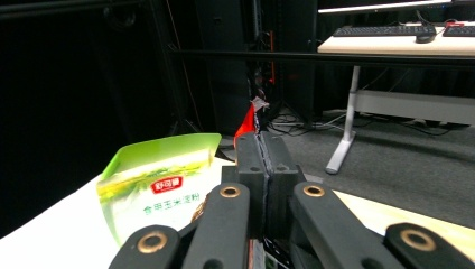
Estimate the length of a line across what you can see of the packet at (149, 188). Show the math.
Physical size ~ 13.7 cm
Edges: (99, 202), (212, 171)
Apparent size = sqrt((212 - 99)**2 + (202 - 171)**2) = 117 px
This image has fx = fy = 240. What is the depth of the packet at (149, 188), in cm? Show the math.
Depth = focal length * physical size / apparent size = 240 * 13.7 / 117 = 28.1 cm
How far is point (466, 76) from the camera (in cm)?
147.0
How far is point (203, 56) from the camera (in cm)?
125.6
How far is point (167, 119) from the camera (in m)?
1.62
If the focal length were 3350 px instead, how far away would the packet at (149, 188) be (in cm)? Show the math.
Depth = focal length * physical size / apparent size = 3350 * 13.7 / 117 = 392.3 cm
